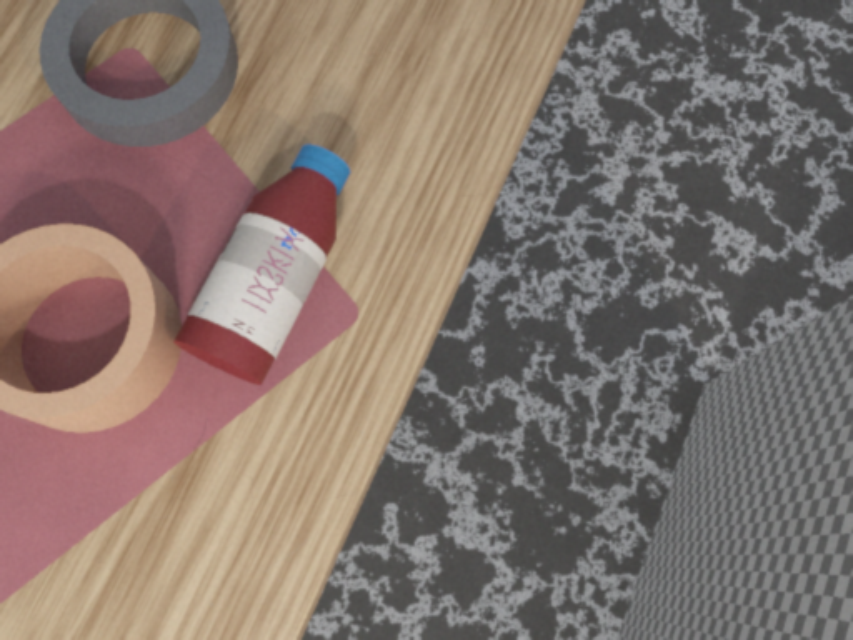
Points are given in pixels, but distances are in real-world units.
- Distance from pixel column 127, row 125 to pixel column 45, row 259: 9.0 centimeters
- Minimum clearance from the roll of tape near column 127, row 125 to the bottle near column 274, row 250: 6.7 centimeters
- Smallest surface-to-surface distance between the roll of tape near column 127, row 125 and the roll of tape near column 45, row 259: 7.0 centimeters
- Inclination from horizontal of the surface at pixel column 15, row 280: 90 deg
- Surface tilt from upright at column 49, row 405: 90 deg
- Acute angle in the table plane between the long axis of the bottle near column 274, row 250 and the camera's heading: 23 deg
